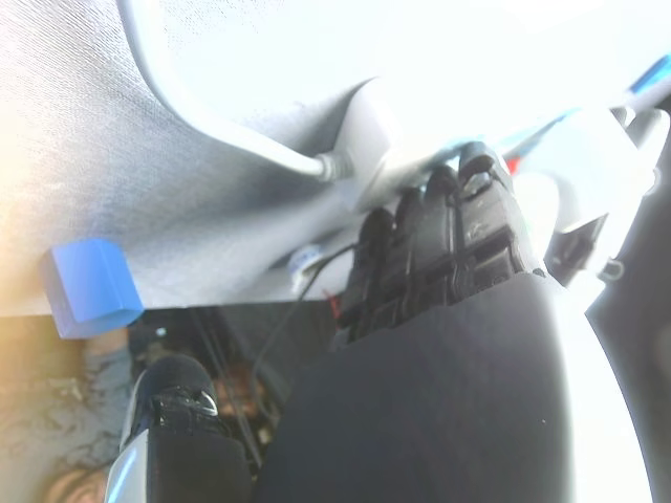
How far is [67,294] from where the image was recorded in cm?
14.5

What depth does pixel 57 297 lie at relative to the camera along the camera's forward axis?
5.84 inches

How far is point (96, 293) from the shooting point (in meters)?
0.150
